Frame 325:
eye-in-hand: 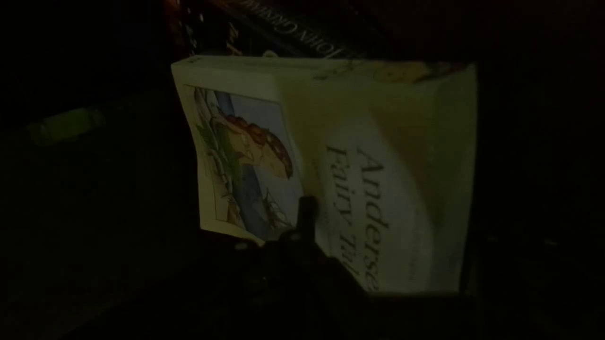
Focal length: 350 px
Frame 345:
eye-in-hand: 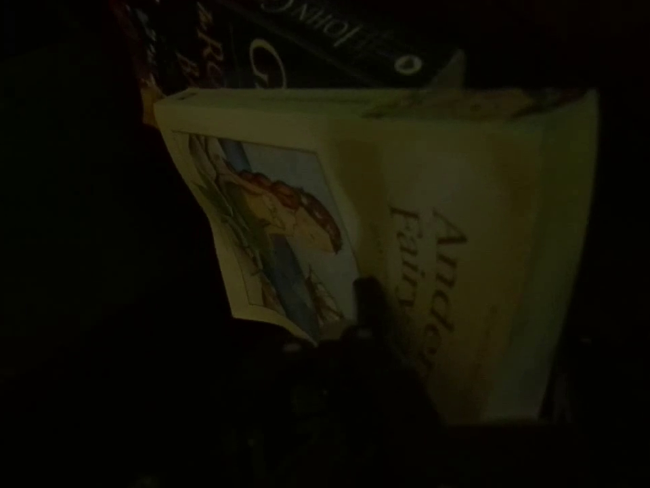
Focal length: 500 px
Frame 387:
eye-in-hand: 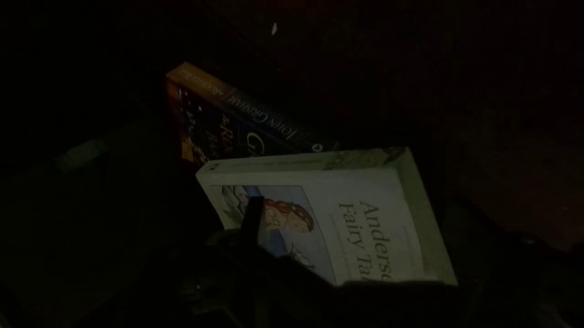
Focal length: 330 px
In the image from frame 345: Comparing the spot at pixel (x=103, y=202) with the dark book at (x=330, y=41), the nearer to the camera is the dark book at (x=330, y=41).
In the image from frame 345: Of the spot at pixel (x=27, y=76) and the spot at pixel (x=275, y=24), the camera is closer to the spot at pixel (x=275, y=24).
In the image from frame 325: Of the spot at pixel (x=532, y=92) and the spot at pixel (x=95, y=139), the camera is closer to the spot at pixel (x=532, y=92).
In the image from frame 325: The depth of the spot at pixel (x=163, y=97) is thirty centimetres.
